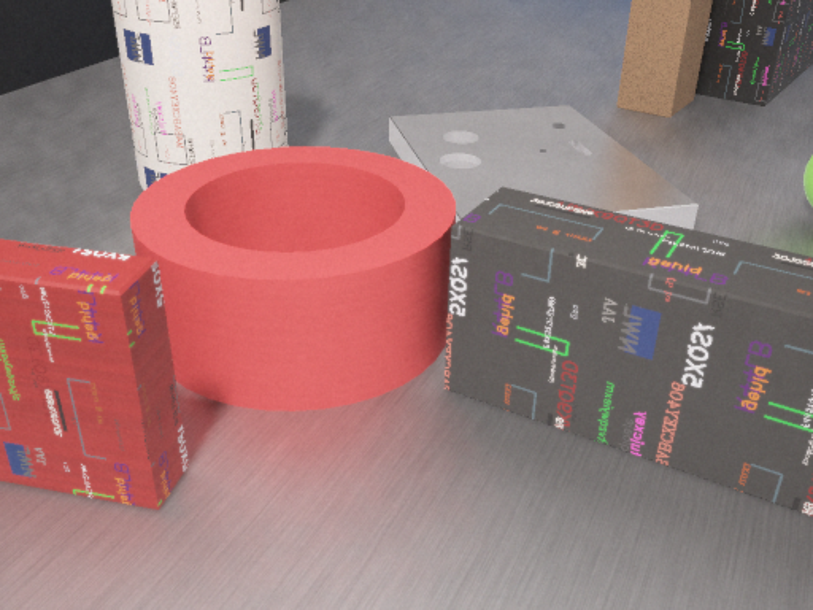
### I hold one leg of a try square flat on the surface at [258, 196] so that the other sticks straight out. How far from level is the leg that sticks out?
0°

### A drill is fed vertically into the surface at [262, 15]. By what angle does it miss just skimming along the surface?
0°

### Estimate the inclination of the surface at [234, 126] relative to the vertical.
0°

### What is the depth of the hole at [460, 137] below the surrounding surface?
5 mm

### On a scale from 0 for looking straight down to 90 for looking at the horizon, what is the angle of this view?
59°

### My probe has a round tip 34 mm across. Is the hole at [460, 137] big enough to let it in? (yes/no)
no

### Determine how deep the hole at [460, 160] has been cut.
4 mm

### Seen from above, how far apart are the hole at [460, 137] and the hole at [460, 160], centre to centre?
35 mm

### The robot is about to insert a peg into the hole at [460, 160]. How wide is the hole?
21 mm

